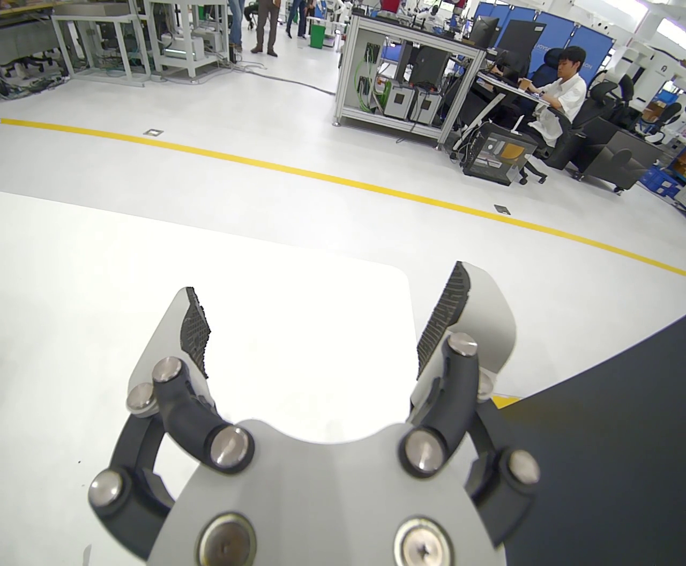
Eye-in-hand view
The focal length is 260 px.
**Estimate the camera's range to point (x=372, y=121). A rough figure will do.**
About 2.6 m

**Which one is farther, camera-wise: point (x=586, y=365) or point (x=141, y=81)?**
Point (x=141, y=81)

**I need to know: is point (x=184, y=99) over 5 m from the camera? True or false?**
False

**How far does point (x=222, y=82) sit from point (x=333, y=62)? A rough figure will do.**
About 2.7 m

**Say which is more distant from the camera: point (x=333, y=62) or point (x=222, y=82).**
Point (x=333, y=62)

